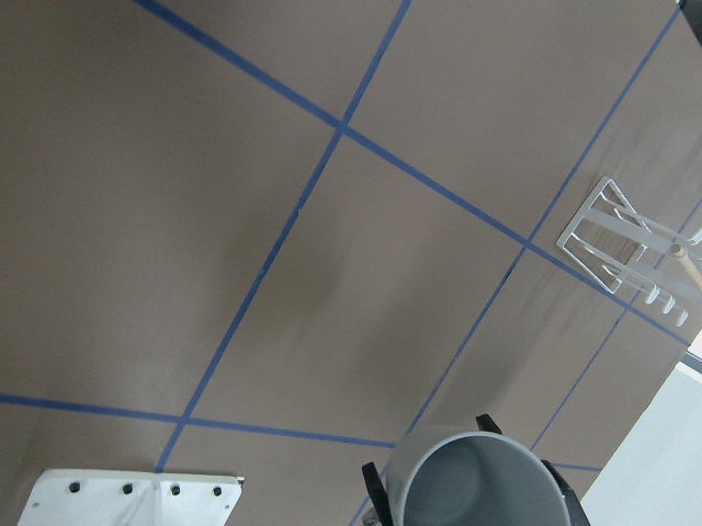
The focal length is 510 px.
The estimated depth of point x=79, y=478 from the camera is 22.8 inches.
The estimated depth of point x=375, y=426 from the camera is 32.0 inches.
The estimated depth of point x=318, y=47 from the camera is 20.1 inches.
